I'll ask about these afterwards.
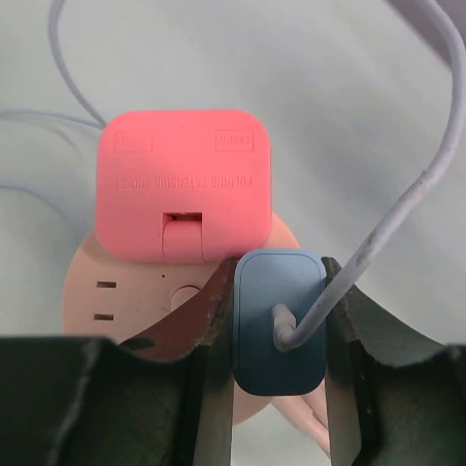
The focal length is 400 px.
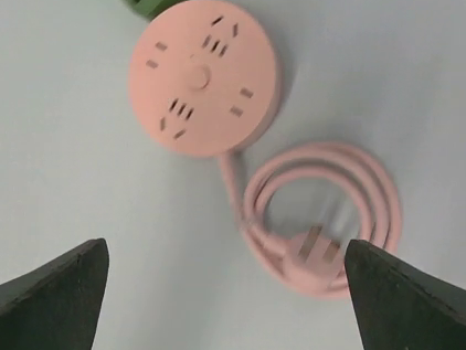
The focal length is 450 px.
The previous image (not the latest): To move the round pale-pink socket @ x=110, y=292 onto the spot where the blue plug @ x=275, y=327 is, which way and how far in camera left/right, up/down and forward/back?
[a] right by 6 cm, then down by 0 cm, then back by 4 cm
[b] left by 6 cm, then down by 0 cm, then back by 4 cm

[a]

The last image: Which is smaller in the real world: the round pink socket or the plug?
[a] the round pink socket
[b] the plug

[b]

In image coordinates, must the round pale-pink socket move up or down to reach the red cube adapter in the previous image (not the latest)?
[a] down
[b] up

[b]

